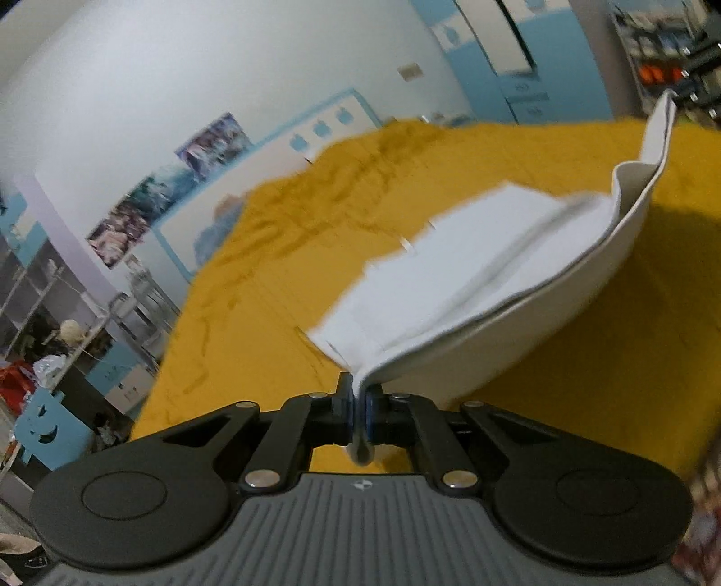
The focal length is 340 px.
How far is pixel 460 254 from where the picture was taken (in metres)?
0.547

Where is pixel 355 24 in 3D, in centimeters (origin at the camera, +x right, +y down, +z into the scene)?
(-3.6, -185.6, 170.5)

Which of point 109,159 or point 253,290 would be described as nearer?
point 253,290

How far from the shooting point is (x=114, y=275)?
5.852 ft

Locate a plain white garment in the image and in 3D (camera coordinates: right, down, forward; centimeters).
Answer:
(487,269), at (18.6, -4.5, 47.1)

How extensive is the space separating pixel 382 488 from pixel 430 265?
534mm

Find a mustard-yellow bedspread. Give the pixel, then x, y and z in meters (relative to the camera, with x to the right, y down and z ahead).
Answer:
(253, 325), at (-0.259, 0.061, 0.785)

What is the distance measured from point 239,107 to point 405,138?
104.7cm

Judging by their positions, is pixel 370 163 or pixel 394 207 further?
pixel 370 163

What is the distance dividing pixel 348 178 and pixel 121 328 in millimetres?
1465

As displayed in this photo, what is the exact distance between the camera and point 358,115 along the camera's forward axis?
6.225 feet

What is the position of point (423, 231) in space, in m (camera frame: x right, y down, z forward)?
(0.130, -0.145, 0.689)

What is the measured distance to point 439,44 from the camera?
6.259 ft

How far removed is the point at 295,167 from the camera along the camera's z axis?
1.900 meters

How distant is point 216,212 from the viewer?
185.1 centimetres

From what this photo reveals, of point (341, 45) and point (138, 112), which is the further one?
point (341, 45)

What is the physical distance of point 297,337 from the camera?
62.5 cm

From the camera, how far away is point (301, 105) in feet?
6.002

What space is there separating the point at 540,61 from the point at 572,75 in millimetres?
221
